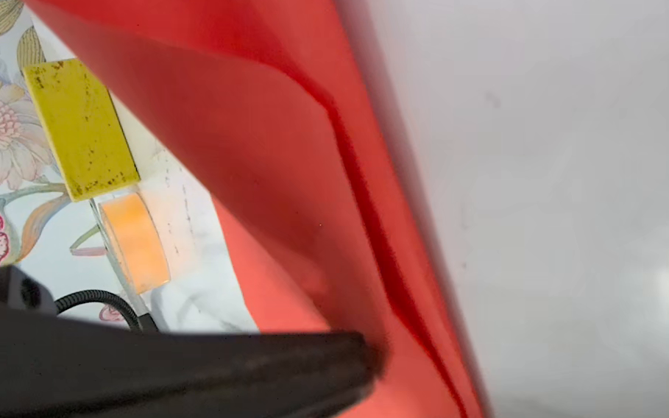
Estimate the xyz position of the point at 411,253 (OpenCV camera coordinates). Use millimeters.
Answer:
(11, 6, 71)

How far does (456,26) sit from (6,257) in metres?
0.683

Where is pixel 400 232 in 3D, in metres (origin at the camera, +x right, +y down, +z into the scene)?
(0.010, 0.003, 0.071)

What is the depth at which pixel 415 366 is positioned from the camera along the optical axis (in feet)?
0.260

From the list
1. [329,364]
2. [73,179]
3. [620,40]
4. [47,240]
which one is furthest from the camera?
[47,240]

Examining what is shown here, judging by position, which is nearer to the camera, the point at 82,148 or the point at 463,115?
the point at 463,115

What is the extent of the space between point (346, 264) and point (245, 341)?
20 mm

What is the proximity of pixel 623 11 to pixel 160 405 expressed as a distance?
7.6 centimetres

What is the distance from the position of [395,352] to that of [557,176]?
46mm

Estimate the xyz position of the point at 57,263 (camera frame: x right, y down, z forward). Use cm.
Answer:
(-32.3, 6.3, 65.2)

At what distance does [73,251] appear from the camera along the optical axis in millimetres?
656

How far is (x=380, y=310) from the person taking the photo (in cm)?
8.1

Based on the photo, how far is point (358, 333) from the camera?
0.299 ft

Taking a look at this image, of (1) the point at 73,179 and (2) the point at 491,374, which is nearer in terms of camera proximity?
(2) the point at 491,374

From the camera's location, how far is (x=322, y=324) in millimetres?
106

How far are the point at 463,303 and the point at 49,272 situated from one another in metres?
0.683

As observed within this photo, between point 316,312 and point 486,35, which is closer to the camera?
point 486,35

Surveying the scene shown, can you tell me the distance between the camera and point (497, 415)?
68 millimetres

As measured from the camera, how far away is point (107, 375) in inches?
3.05

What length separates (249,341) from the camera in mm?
85

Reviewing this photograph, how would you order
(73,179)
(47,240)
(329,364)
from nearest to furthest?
(329,364), (73,179), (47,240)

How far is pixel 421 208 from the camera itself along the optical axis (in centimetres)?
6.9
